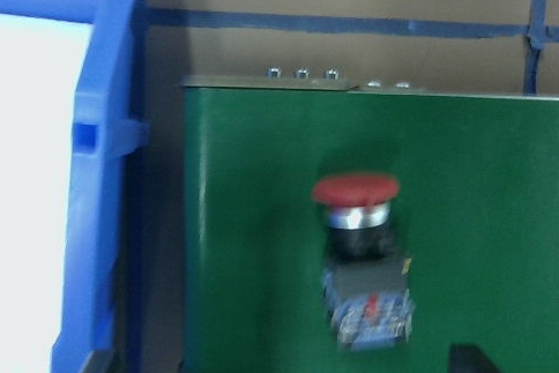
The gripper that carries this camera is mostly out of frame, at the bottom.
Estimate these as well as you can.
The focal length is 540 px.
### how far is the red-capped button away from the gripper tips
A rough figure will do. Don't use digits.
One hundred twelve millimetres

